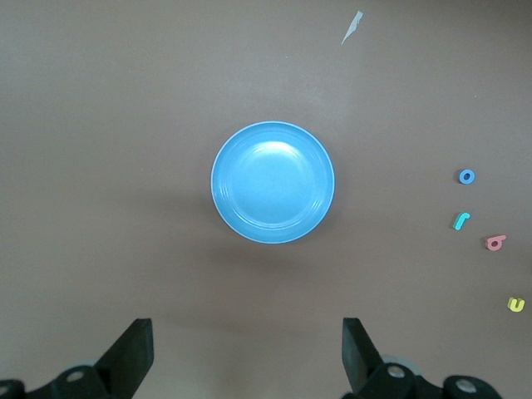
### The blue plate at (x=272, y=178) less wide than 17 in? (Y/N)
Y

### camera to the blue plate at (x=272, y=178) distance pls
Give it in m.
0.53

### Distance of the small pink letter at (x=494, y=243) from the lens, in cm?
56

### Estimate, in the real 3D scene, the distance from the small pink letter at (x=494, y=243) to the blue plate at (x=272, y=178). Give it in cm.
41

